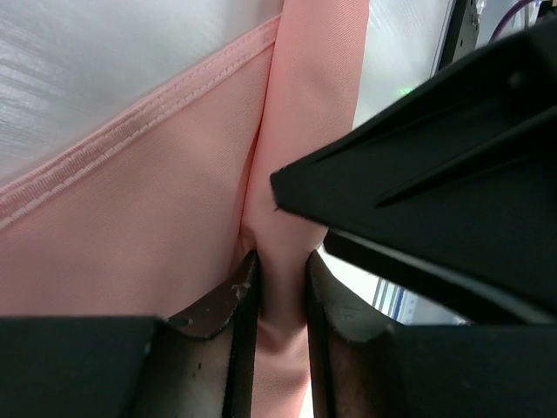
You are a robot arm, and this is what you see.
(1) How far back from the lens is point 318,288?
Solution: Approximately 9.9 cm.
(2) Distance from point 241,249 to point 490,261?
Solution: ~9.3 cm
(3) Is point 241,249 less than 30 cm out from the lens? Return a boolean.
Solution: true
